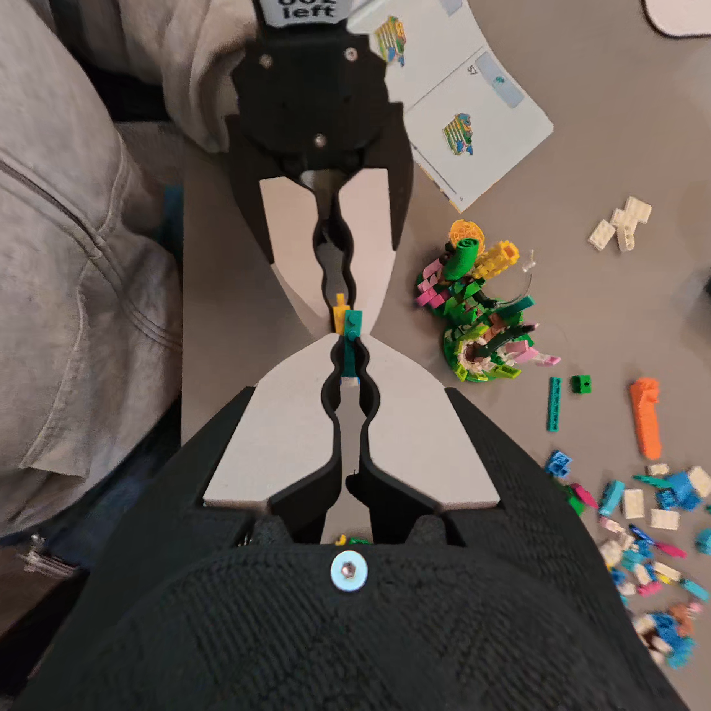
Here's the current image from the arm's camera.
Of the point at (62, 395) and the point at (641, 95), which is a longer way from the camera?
The point at (641, 95).

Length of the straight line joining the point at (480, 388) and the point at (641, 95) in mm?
332 millimetres.

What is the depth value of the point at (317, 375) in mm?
101 millimetres.

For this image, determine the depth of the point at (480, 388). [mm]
271 millimetres.

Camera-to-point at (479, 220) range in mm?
279 millimetres.

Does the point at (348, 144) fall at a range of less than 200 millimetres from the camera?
Yes.

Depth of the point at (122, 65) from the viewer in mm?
253 millimetres.

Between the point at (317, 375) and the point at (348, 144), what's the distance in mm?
122 millimetres.

